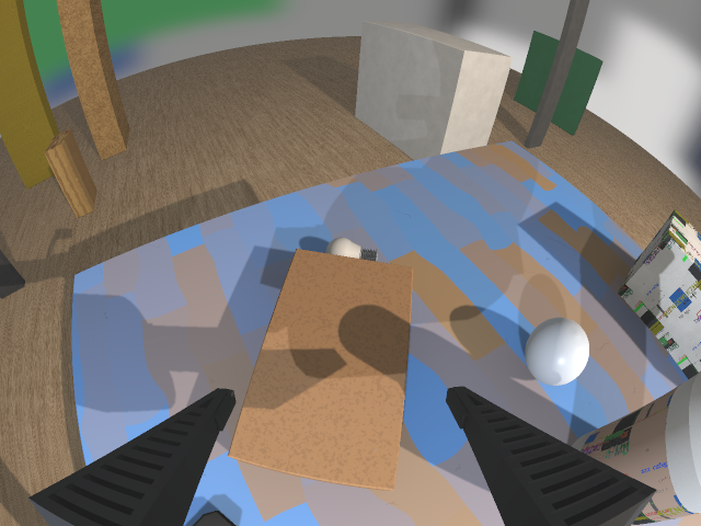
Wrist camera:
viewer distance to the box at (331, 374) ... 15 centimetres
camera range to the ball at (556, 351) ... 15 centimetres
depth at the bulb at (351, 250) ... 21 centimetres
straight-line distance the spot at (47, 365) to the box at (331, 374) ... 115 centimetres
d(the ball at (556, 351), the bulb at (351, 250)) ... 14 centimetres
